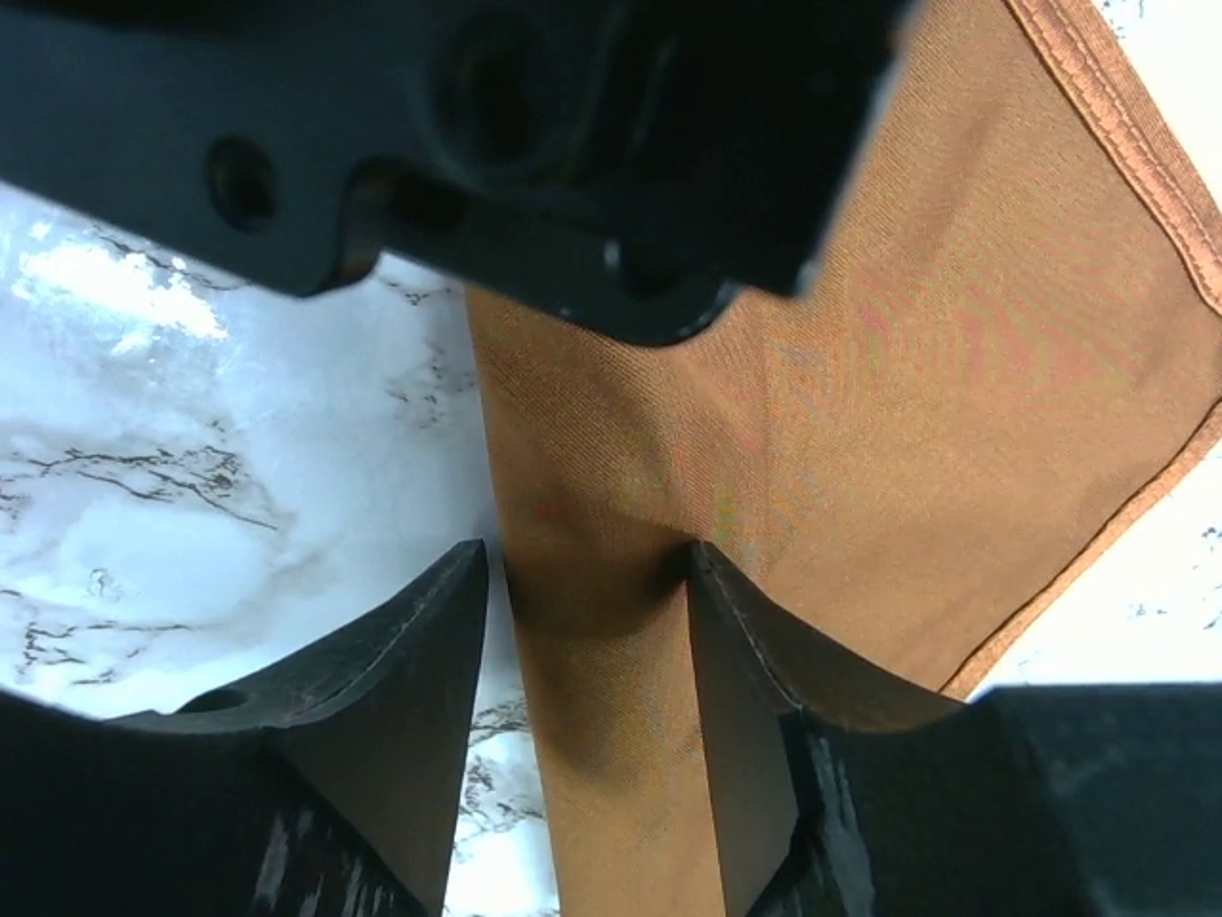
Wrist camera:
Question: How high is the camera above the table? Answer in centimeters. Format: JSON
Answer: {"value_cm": 13.6}

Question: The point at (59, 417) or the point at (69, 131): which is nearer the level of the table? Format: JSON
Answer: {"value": "point at (59, 417)"}

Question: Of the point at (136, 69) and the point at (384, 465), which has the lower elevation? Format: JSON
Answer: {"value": "point at (384, 465)"}

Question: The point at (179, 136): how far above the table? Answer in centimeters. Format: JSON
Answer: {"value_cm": 10.0}

